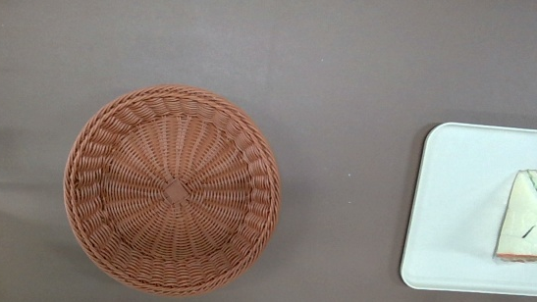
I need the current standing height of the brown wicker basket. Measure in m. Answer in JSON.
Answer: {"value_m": 0.056}
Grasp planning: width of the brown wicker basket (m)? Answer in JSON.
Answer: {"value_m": 0.286}
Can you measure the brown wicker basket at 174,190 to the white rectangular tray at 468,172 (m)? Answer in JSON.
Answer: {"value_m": 0.444}
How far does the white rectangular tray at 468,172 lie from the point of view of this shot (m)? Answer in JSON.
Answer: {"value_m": 0.572}
